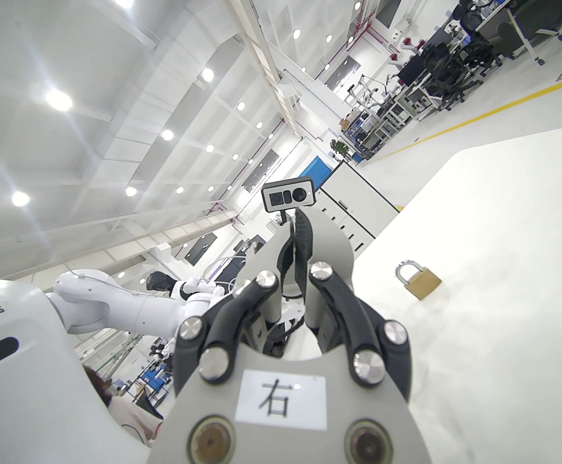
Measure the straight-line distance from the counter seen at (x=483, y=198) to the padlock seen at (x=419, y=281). 18.9 cm.
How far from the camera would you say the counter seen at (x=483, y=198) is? 34.4 cm.
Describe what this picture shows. A robot gripper is seen up close beside a white surface with a brass-colored padlock on it, in a large, bright indoor workspace with white robot arms, desks and office chairs.
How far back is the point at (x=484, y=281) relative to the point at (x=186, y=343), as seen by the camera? 17.2 cm.
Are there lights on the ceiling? Yes, many round ones.
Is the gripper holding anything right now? No, the gripper's fingers aren't holding anything.
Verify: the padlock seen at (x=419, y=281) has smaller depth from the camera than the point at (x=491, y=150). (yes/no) Yes.
